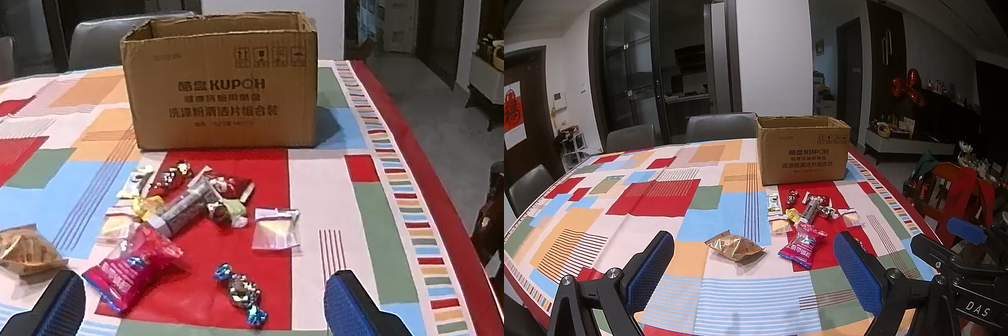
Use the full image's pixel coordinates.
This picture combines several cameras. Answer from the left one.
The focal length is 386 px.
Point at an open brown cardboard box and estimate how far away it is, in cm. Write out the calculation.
Pixel: (221, 88)
Edge pixels: (125, 82), (317, 79)
Span in pixels = sqrt((317 - 125)^2 + (82 - 79)^2) = 192 px
Actual span ≈ 23.3 cm
Depth = focal length * actual span / span in pixels = 386 * 23.3 / 192 = 46.8 cm
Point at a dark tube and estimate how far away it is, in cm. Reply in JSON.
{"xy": [184, 209], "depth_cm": 37.4}
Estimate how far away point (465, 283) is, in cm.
26.9
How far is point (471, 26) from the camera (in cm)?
206.9
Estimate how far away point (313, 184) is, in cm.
42.0
